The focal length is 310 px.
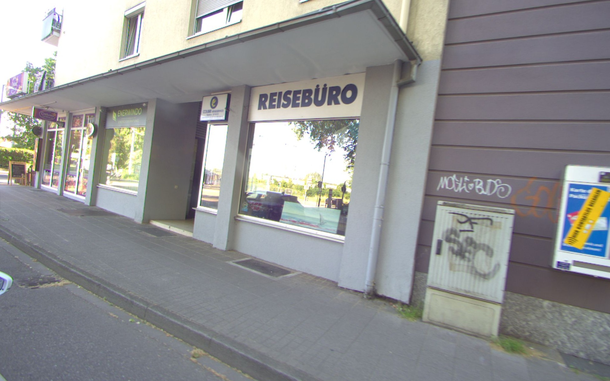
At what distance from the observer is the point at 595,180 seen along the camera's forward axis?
3.07m

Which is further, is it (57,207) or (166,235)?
(57,207)

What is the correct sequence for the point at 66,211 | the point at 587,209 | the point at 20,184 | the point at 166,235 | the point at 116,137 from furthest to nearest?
the point at 20,184
the point at 116,137
the point at 66,211
the point at 166,235
the point at 587,209

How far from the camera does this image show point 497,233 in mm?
3370

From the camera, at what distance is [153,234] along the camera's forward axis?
7082mm

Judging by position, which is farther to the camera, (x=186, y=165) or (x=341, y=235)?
(x=186, y=165)

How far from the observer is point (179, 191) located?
8.85 m

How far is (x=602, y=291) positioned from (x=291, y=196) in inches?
304

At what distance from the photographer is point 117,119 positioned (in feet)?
31.8

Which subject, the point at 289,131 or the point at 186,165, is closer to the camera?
the point at 289,131

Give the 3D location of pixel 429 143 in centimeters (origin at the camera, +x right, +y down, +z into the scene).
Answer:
(155, -67, 395)

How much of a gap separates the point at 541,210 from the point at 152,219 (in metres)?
8.27

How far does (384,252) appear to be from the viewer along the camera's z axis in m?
4.22

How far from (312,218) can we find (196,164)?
217 inches

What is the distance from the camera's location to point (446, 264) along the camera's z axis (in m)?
3.60

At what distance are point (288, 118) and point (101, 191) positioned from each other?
7910 millimetres

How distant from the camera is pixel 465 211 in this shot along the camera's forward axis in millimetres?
3513

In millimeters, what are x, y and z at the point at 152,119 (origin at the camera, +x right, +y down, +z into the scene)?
(-3968, -1986, 8107)

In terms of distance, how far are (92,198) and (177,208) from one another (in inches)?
143

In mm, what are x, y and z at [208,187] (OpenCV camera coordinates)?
(-2163, -254, 6929)

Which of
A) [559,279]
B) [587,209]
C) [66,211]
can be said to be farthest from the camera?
[66,211]

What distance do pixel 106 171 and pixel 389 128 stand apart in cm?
1005

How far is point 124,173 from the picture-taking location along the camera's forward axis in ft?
34.5
